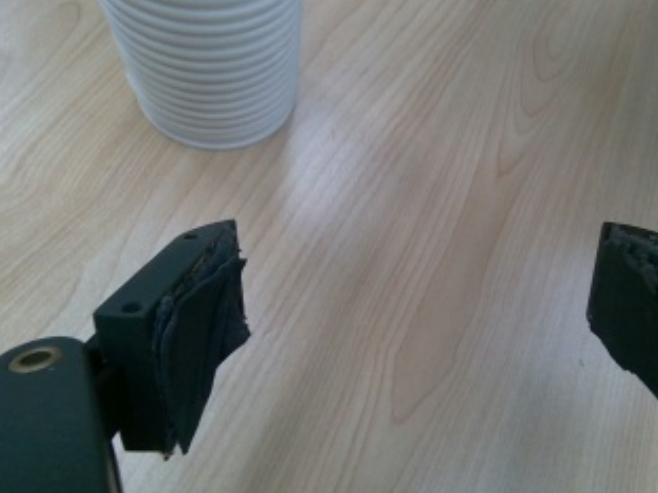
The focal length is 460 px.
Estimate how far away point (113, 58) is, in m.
0.21
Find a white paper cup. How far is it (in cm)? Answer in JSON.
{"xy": [210, 41], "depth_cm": 15.0}
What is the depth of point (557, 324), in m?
0.20
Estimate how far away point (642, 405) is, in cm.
19.2
